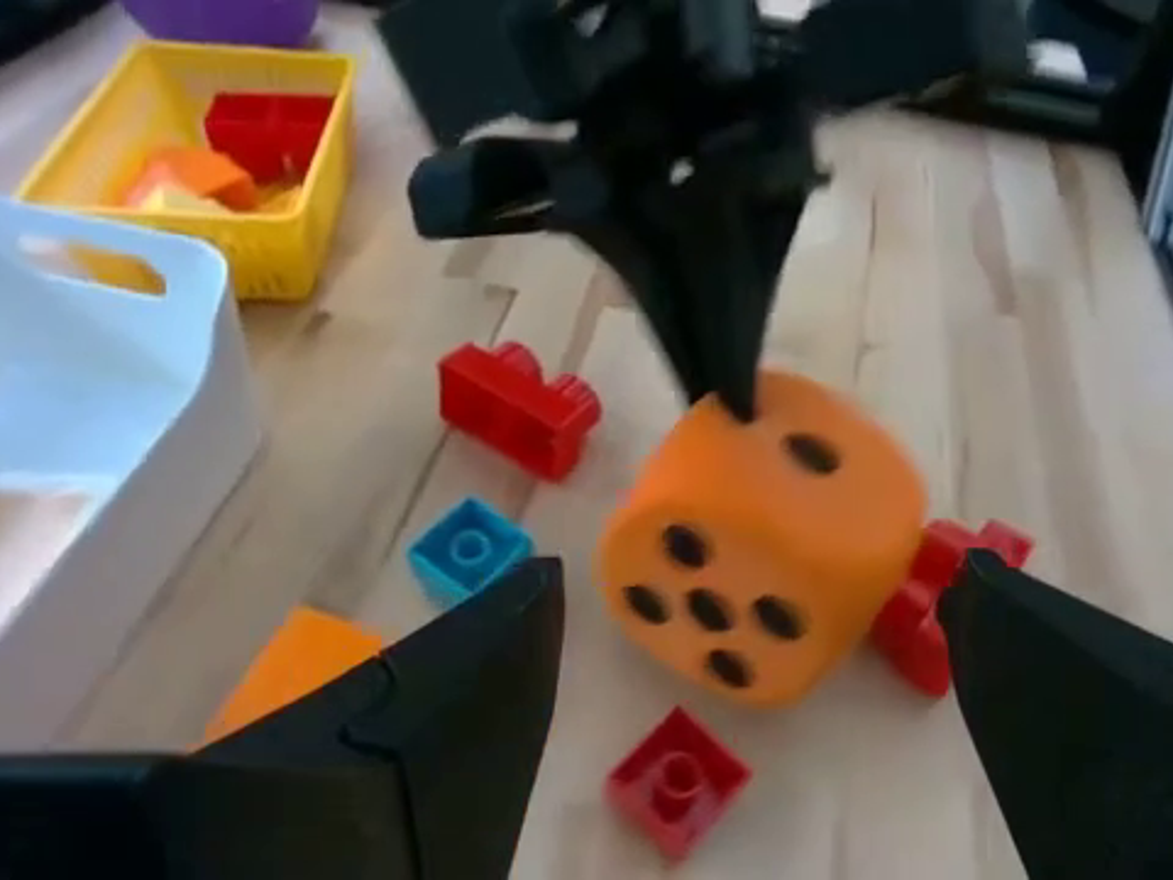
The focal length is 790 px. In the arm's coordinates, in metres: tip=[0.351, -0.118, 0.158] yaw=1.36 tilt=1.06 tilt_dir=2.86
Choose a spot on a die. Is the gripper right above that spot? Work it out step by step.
Die: at (758, 546)
Where the gripper would land: (639, 872)
Gap right in the image ≈ 0.022 m
Gap up in the image ≈ 0.063 m
Image right, in the arm's axes = (cos(yaw), sin(yaw)) = (cos(1.36), sin(1.36)) = (0.209, 0.978)
Image up, in the arm's axes = (-sin(yaw), cos(yaw)) = (-0.978, 0.209)
Move = gap right * image right + gap up * image up = 0.022 * (0.209, 0.978) + 0.063 * (-0.978, 0.209) = (-0.057, 0.035) m
New position = tip + move = (0.351, -0.118) + (-0.057, 0.035) = (0.294, -0.083) m
Distance to move = sqrt((-0.057)^2 + 0.035^2) = 0.067 m
Lined up (within 0.02 m)? 0.067 >= 0.02, so no
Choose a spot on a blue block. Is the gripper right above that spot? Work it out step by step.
Blue block: at (470, 546)
Where the gripper would land: (639, 872)
Gap right in the image ≈ -0.066 m
Gap up in the image ≈ 0.100 m
Image right, in the arm's axes = (cos(yaw), sin(yaw)) = (cos(1.36), sin(1.36)) = (0.209, 0.978)
Image up, in the arm's axes = (-sin(yaw), cos(yaw)) = (-0.978, 0.209)
Move = gap right * image right + gap up * image up = -0.066 * (0.209, 0.978) + 0.100 * (-0.978, 0.209) = (-0.112, -0.044) m
New position = tip + move = (0.351, -0.118) + (-0.112, -0.044) = (0.239, -0.162) m
Distance to move = sqrt((-0.112)^2 + (-0.044)^2) = 0.120 m
Lined up (within 0.02 m)? 0.120 >= 0.02, so no
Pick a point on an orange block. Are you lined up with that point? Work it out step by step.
Orange block: at (199, 169)
Where the gripper would land: (639, 872)
Gap right in the image ≈ -0.233 m
Gap up in the image ≈ 0.298 m
Image right, in the arm's axes = (cos(yaw), sin(yaw)) = (cos(1.36), sin(1.36)) = (0.209, 0.978)
Image up, in the arm's axes = (-sin(yaw), cos(yaw)) = (-0.978, 0.209)
Move = gap right * image right + gap up * image up = -0.233 * (0.209, 0.978) + 0.298 * (-0.978, 0.209) = (-0.340, -0.166) m
New position = tip + move = (0.351, -0.118) + (-0.340, -0.166) = (0.011, -0.284) m
Distance to move = sqrt((-0.340)^2 + (-0.166)^2) = 0.378 m
Lined up (within 0.02 m)? 0.378 >= 0.02, so no
